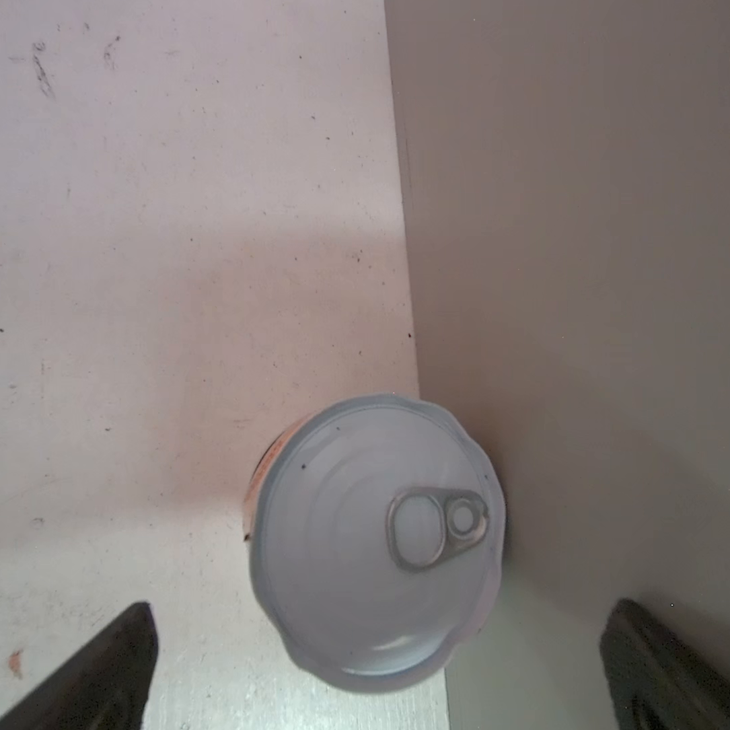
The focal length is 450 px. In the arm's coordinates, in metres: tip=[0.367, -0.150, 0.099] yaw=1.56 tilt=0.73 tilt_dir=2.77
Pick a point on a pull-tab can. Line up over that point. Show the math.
Pull-tab can: at (375, 514)
Spot straight below the gripper: (341, 600)
Error right in the image ≈ 0.009 m
Error up in the image ≈ 0.021 m
Image right, in the arm's axes = (cos(yaw), sin(yaw)) = (cos(1.56), sin(1.56)) = (0.011, 1.000)
Image up, in the arm's axes = (-sin(yaw), cos(yaw)) = (-1.000, 0.011)
Move = error right · image right + error up · image up = 0.009 · (0.011, 1.000) + 0.021 · (-1.000, 0.011) = (-0.021, 0.009) m
New position = tip + move = (0.367, -0.150) + (-0.021, 0.009) = (0.346, -0.141) m
Distance to move = √((-0.021)² + 0.009²) = 0.023 m
Lined up before the move (within 0.02 m)? 0.023 ≥ 0.02, so no
